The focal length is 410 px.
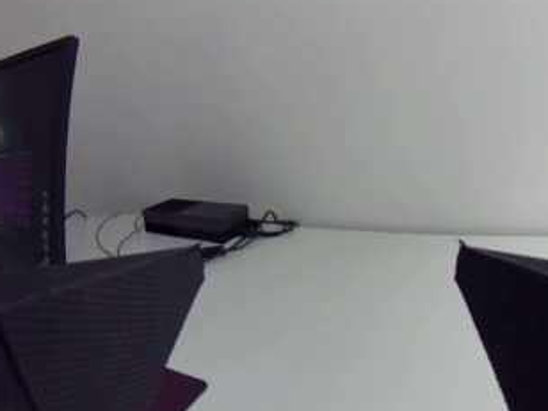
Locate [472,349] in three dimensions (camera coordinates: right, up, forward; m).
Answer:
(0.226, -0.178, 0.416)

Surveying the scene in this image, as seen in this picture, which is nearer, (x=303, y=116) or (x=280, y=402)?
(x=280, y=402)

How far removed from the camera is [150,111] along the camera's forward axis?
104.3 cm

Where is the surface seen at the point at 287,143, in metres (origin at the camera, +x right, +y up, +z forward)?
(0.029, 0.136, 0.882)

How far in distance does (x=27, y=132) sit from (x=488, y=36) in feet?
2.65

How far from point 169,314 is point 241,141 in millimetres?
862

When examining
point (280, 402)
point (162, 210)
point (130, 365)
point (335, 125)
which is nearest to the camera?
point (130, 365)

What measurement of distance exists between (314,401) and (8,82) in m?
0.65

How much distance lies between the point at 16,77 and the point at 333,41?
0.61 meters

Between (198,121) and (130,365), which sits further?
(198,121)

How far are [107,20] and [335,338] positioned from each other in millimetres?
1057

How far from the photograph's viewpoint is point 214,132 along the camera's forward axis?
3.163 ft

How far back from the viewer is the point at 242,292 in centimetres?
64.1

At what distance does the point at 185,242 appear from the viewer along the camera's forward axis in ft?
2.87

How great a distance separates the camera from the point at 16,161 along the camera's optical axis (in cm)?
53.8

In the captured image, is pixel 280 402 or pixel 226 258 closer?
pixel 280 402

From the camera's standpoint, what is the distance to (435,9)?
651 mm

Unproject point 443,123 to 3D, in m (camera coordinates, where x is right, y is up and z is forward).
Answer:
(0.324, 0.152, 0.713)

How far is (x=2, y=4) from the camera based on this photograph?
1334mm

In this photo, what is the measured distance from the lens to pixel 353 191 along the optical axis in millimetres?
845

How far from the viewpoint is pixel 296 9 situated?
778 millimetres

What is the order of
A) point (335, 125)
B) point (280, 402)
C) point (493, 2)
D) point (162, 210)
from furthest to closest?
point (162, 210), point (335, 125), point (493, 2), point (280, 402)

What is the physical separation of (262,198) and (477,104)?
525 mm
